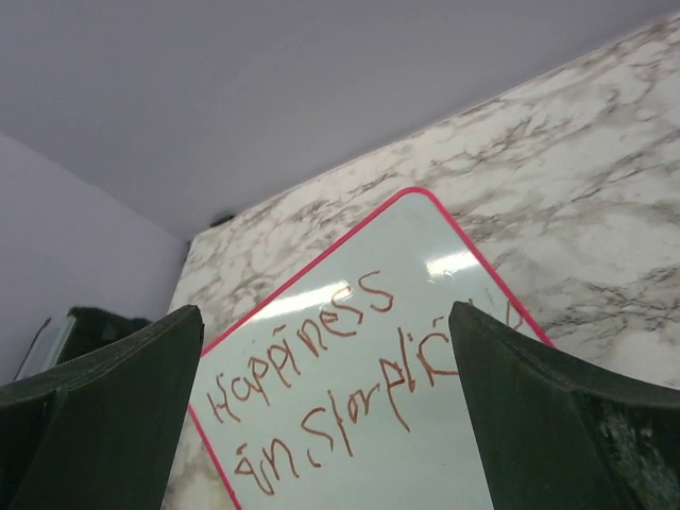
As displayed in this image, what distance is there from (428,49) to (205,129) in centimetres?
41.7

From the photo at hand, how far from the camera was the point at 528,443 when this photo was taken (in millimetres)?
85

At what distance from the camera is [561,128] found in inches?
21.02

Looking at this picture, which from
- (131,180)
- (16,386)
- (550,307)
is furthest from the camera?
(131,180)

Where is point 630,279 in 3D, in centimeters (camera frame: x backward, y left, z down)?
(-39.6, -27.6, 2.2)

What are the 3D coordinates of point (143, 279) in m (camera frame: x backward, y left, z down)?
(-0.967, 0.464, 0.053)

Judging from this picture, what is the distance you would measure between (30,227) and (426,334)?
0.818 meters

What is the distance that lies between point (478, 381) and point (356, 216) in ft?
1.956

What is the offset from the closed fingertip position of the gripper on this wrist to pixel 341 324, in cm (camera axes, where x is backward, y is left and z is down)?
(-25.5, -0.5, 4.5)

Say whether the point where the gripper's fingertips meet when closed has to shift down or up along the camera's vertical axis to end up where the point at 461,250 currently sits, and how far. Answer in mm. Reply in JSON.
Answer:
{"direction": "up", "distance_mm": 26}

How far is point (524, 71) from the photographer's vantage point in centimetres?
61.3

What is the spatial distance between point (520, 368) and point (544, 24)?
24.54 inches

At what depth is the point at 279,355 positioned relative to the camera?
425 millimetres

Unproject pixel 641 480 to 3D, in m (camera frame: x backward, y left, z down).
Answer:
(-0.056, -0.041, 0.031)

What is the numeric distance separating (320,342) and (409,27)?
1.486ft

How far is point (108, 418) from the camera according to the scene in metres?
0.086

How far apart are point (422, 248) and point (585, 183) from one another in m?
0.239

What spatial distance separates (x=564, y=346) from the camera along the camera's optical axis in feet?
1.320

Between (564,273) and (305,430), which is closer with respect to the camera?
(305,430)

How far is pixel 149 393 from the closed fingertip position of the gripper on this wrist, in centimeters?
6.4

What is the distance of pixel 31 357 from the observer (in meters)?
0.687

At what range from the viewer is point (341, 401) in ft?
1.303

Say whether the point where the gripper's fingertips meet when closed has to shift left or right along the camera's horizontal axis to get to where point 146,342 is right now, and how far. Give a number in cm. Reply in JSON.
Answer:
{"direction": "left", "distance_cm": 4.3}

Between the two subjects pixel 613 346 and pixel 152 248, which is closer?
pixel 613 346

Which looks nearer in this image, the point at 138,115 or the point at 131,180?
the point at 138,115

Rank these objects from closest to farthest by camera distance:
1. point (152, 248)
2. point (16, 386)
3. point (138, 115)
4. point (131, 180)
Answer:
point (16, 386)
point (138, 115)
point (131, 180)
point (152, 248)

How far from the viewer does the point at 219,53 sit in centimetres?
63.7
